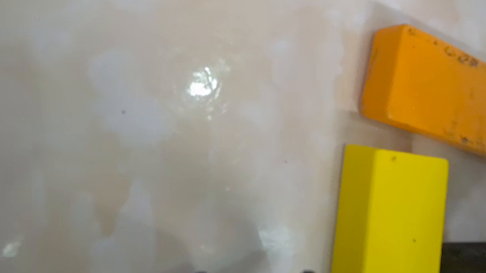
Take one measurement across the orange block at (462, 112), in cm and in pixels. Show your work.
Actual size ≈ 2.9 cm
Endpoints: (451, 144), (480, 61)
Apparent size = √((480 - 451)² + (144 - 61)²) = 88 px
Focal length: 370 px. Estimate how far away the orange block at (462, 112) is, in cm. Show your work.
Depth = focal length · actual size / apparent size = 370 · 2.9 / 88 = 12.2 cm
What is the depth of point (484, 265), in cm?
10.8
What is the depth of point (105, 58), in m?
0.09
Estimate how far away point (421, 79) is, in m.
0.11
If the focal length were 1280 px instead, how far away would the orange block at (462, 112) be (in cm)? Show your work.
Depth = focal length · actual size / apparent size = 1280 · 2.9 / 88 = 42.2 cm
